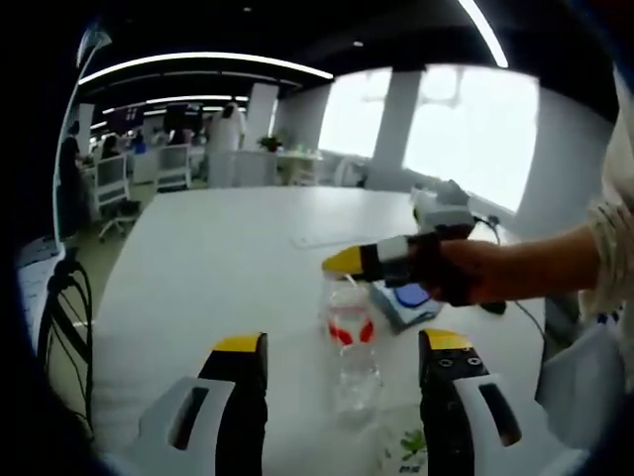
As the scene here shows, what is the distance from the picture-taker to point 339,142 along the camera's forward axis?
3798 mm

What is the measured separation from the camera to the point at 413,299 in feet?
1.181

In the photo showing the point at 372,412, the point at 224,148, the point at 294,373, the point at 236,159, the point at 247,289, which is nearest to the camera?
the point at 372,412

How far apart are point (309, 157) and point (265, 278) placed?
3.180 metres

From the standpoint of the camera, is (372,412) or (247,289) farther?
(247,289)

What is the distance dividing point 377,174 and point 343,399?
3332 millimetres

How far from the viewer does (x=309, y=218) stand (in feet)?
2.193

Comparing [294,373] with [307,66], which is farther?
[307,66]

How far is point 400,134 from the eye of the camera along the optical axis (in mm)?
2735

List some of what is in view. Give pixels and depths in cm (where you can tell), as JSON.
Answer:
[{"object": "white table", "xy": [229, 249], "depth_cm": 41.7}, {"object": "clear plastic bottle", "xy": [353, 349]}, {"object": "green-printed wrapper", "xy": [406, 447]}]

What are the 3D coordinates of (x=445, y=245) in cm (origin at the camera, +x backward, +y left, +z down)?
(-20.3, -11.4, 0.0)

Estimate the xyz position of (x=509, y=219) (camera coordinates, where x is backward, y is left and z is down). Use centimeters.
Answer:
(-176.2, -191.6, -28.6)

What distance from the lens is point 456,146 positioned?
2.137m

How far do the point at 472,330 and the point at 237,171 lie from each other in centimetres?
132.4

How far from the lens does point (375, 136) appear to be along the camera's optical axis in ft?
10.183

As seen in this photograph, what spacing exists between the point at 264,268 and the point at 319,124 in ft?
15.422

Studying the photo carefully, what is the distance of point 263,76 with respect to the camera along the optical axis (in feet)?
11.595

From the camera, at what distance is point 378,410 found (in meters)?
0.181
